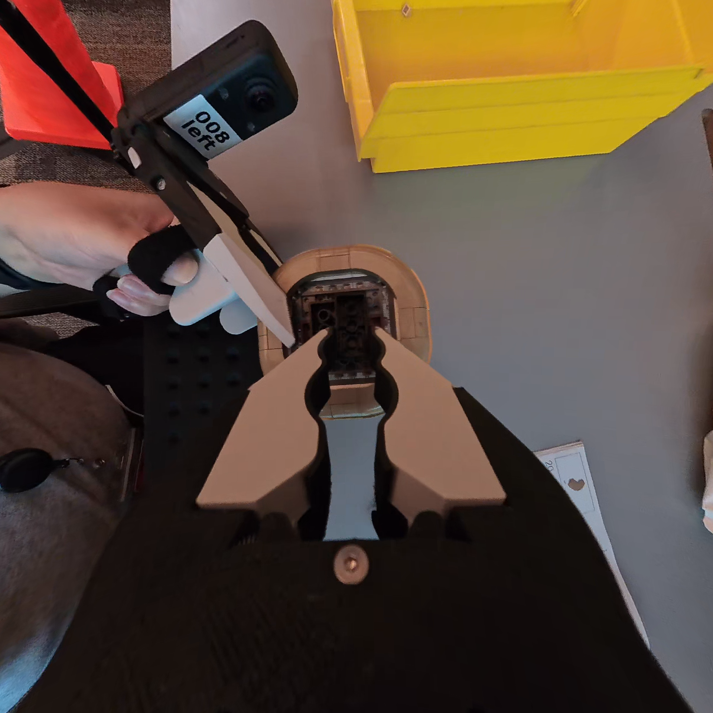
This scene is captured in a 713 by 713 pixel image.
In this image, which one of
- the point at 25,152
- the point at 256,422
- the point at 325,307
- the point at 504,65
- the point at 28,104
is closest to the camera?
the point at 256,422

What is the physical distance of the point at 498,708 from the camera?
1.45 inches

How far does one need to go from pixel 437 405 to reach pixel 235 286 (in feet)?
0.380

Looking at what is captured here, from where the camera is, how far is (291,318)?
160 millimetres

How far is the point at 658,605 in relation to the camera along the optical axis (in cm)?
27.8

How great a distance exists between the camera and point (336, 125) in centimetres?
30.5

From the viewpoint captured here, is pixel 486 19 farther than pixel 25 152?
No

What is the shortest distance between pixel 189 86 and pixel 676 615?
0.569 m

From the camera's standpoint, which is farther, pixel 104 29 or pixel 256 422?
pixel 104 29

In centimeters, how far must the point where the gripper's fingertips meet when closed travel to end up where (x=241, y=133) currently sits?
16.6

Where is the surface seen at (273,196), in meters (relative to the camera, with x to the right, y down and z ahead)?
(-0.080, -0.155, 0.291)

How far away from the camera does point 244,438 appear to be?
7.8 cm

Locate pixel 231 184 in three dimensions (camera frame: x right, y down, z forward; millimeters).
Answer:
(-121, -165, 288)

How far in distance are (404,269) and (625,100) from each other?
270 millimetres

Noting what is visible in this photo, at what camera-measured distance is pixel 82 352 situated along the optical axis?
361mm

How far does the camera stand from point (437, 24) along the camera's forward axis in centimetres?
32.6

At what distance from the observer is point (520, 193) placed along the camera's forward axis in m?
0.314

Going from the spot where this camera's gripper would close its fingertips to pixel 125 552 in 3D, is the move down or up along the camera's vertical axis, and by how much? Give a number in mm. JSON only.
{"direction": "down", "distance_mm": 50}

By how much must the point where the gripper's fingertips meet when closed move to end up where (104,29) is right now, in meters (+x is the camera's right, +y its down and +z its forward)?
(-0.871, -1.118, 0.881)

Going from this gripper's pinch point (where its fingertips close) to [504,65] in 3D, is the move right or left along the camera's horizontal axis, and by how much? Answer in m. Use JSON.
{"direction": "right", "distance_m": 0.163}

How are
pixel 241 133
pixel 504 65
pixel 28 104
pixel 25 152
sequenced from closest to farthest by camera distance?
pixel 241 133 < pixel 504 65 < pixel 28 104 < pixel 25 152

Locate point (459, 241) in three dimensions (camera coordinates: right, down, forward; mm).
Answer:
(104, -117, 303)

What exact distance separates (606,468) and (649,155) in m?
0.344

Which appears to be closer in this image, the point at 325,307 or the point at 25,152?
the point at 325,307

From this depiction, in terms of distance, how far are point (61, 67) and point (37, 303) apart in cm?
43.1

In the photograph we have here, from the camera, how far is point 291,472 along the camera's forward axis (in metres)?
0.069

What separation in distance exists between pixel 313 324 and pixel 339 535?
0.200 m
